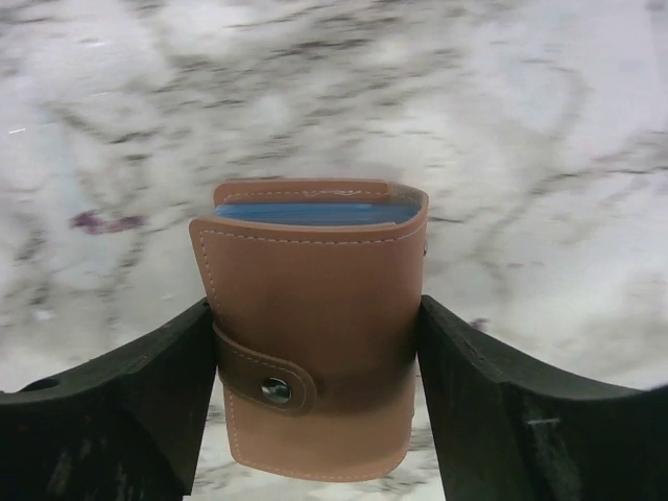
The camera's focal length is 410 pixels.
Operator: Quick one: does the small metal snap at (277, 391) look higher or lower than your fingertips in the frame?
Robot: lower
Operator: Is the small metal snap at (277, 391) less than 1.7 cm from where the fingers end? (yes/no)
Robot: no
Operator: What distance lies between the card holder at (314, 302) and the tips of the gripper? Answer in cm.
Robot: 3.6 cm
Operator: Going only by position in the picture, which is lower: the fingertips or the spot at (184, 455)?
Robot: the spot at (184, 455)
